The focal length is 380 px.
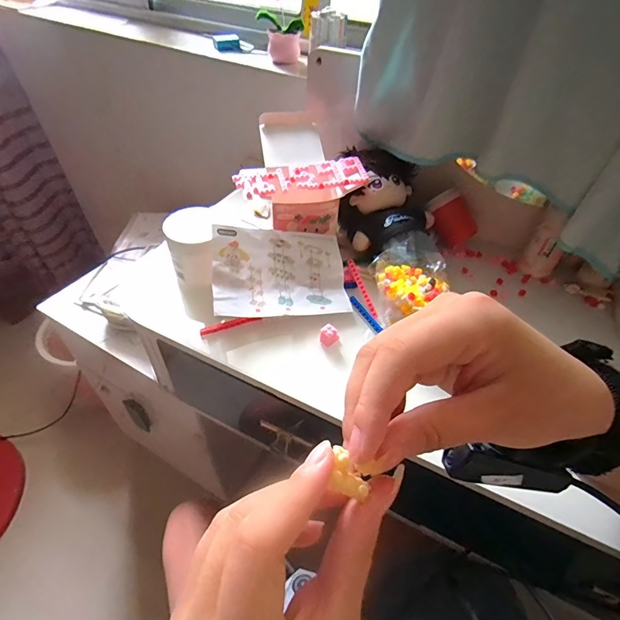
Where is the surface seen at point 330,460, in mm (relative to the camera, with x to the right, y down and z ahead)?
(8, 58, 146)

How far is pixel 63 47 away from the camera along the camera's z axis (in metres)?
0.810

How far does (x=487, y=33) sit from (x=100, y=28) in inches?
30.40

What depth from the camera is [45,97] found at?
3.074 ft

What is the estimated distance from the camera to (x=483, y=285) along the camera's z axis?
523 mm

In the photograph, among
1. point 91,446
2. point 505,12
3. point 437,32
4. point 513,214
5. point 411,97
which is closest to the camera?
point 505,12

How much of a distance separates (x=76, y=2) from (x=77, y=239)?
65.2cm

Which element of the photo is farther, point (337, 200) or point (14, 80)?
point (14, 80)

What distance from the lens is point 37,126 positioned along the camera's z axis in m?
1.038

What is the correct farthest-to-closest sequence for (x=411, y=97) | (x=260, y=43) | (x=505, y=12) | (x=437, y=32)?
1. (x=260, y=43)
2. (x=411, y=97)
3. (x=437, y=32)
4. (x=505, y=12)

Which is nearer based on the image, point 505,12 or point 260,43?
point 505,12

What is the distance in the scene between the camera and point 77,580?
83.9cm

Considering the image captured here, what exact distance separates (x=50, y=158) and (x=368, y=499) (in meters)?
1.325

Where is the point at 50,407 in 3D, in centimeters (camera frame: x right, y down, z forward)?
(-128.8, 48.4, 188.1)

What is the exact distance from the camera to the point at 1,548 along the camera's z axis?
0.881m

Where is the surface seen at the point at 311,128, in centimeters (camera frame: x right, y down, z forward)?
(0.2, -27.7, 58.0)

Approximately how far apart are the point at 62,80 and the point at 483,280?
101.0 centimetres

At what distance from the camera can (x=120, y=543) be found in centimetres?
94.0

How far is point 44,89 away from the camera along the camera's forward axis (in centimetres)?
91.8

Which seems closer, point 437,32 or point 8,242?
point 437,32

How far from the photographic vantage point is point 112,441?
1135mm

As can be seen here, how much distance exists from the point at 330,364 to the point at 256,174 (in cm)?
27.9

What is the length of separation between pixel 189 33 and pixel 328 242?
56.6cm
